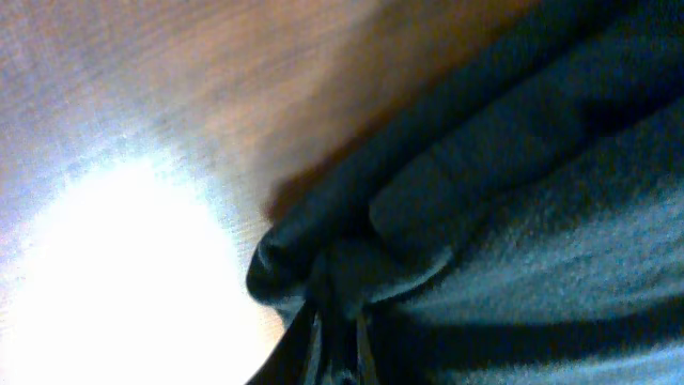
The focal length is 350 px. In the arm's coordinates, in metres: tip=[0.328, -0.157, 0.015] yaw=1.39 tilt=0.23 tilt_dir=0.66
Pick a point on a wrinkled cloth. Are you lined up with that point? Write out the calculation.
Wrinkled cloth: pixel (471, 263)
Where the gripper would land: (327, 249)
Error right in the picture ≈ 0.040 m
Error up in the picture ≈ 0.009 m, after correcting for the viewing angle (in raw pixels, the point is below the landing spot)
Picture right, in the arm's axes = (cos(yaw), sin(yaw)) = (cos(1.39), sin(1.39)) = (0.180, 0.984)
Picture up, in the arm's axes = (-sin(yaw), cos(yaw)) = (-0.984, 0.180)
Move = error right * picture right + error up * picture up = 0.040 * (0.180, 0.984) + 0.009 * (-0.984, 0.180) = (-0.002, 0.041) m
Goal = tip + move = (0.328, -0.157) + (-0.002, 0.041) = (0.326, -0.116) m
Distance to move = sqrt((-0.002)^2 + 0.041^2) = 0.041 m
Lined up (within 0.02 m)? 0.041 >= 0.02, so no
